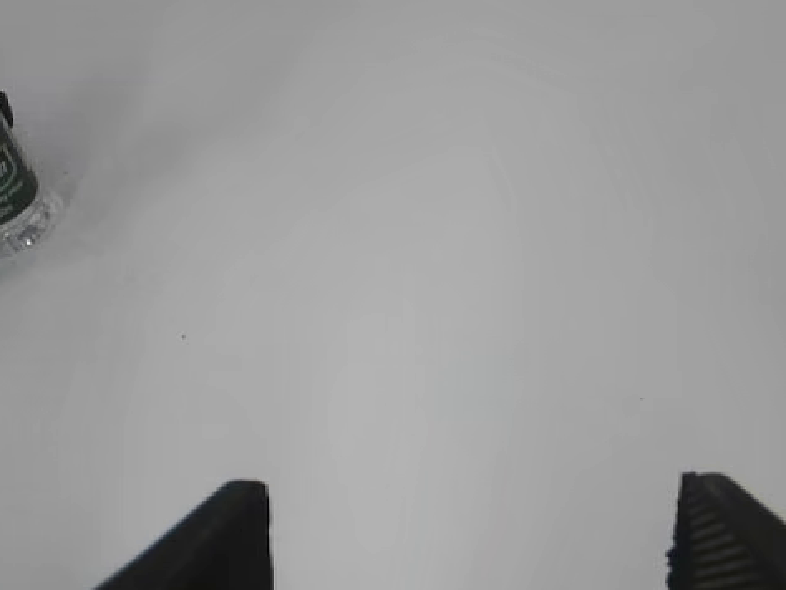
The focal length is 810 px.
What's the forward offset of the bottle from the fingertips along the tool axis?
[A] 0.581m
[B] 0.348m

B

How far do I shift left or right to line up with the bottle?
[A] 0.250m right
[B] 0.250m left

B

